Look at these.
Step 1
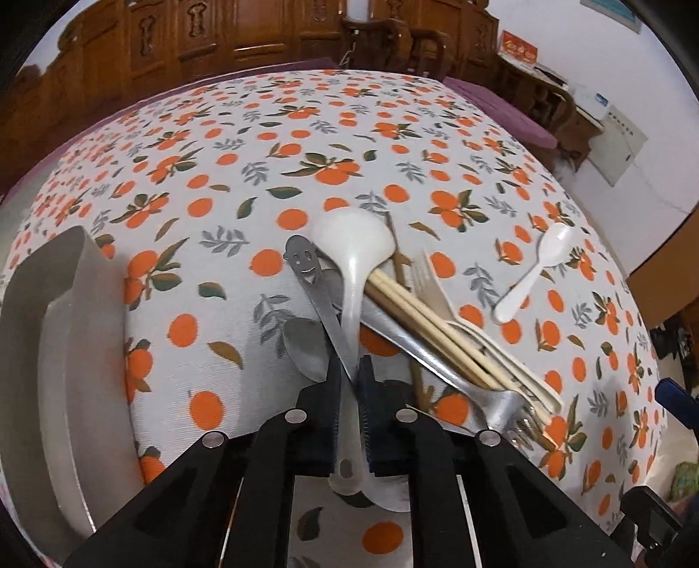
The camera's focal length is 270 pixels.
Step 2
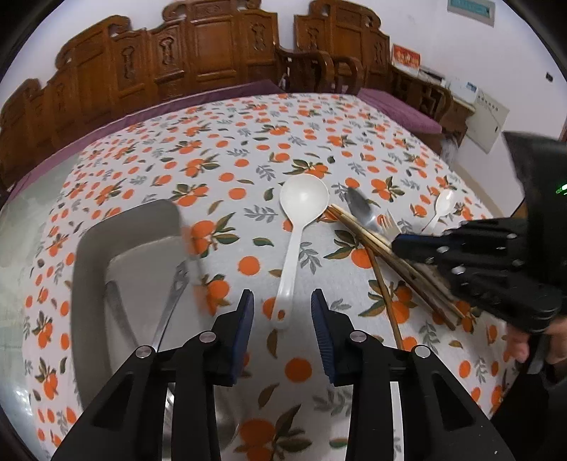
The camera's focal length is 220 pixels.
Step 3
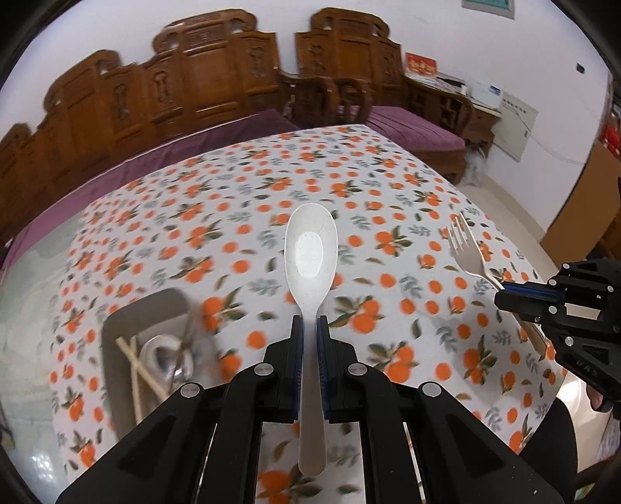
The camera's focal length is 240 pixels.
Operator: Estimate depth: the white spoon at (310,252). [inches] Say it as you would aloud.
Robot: Six inches.
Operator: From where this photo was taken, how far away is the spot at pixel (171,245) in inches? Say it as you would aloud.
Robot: Thirteen inches.
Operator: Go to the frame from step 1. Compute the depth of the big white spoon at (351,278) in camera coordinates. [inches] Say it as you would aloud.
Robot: Six inches.
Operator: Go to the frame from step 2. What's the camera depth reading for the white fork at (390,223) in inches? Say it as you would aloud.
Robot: Ten inches.
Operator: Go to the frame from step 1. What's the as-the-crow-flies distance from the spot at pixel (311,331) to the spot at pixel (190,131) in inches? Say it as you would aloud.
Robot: Twelve inches.
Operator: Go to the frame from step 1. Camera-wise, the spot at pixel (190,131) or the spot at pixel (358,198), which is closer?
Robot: The spot at pixel (358,198).
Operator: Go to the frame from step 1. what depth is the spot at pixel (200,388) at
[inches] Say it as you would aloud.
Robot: Five inches.
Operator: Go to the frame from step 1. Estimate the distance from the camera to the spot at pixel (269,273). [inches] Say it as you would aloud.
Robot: Six inches.
